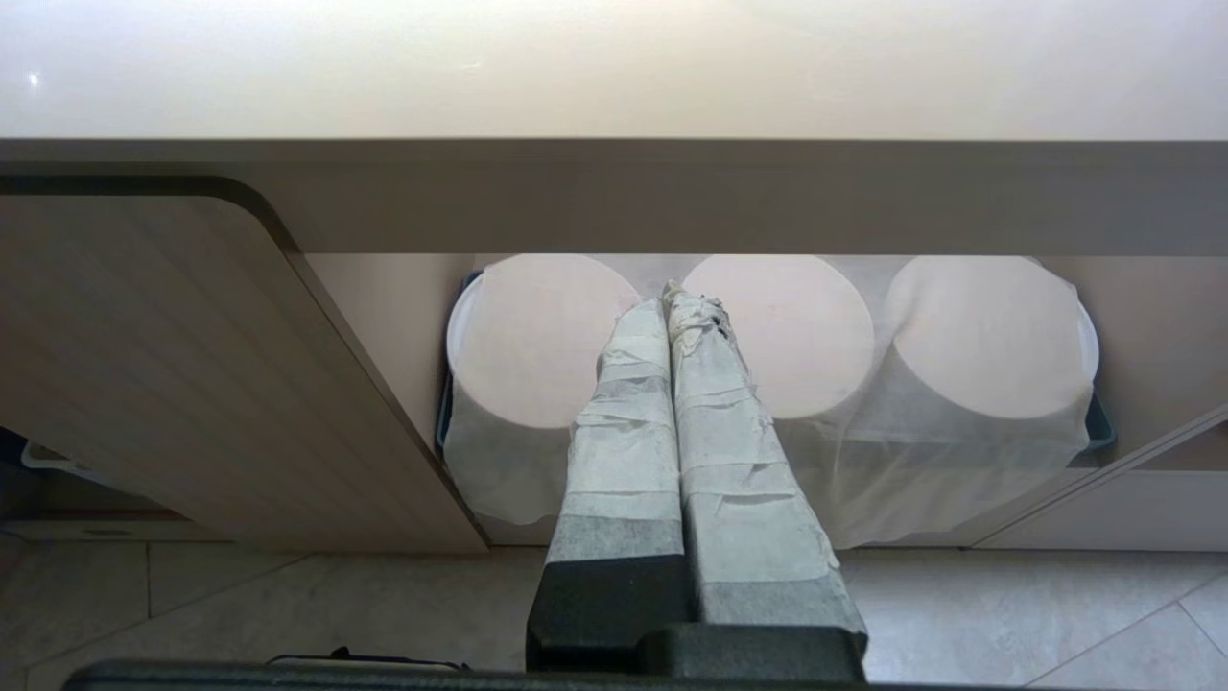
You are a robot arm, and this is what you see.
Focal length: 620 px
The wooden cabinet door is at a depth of 0.471 meters.
